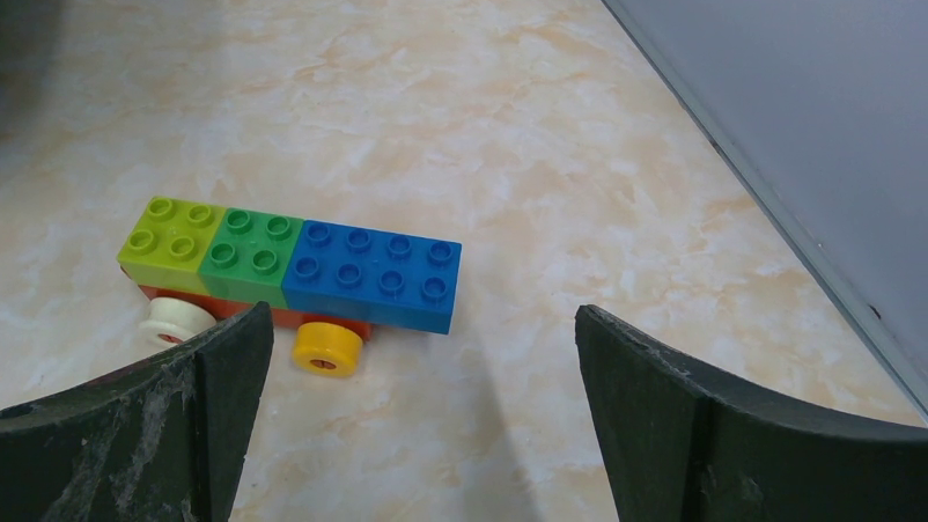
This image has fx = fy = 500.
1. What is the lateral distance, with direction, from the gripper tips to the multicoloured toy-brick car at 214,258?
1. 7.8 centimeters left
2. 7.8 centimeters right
1
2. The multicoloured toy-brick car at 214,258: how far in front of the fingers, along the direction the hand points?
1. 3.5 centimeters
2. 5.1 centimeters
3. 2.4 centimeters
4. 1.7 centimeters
1
